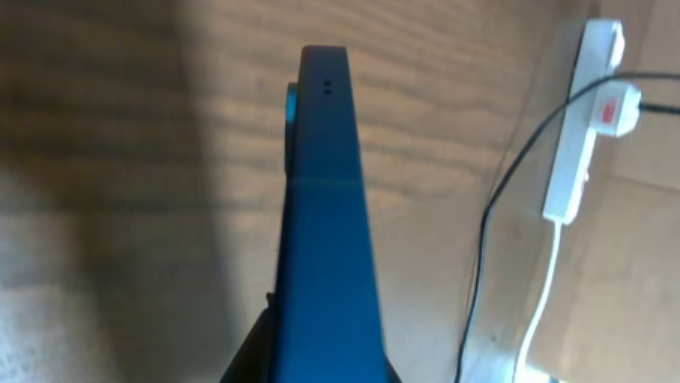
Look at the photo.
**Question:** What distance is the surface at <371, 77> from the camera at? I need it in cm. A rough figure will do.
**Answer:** 21 centimeters

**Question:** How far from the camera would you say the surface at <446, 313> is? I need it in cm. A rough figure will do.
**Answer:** 36 centimeters

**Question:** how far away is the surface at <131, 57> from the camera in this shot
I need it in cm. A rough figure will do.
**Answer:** 12 centimeters

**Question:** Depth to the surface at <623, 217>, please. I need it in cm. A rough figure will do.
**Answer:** 88 centimeters

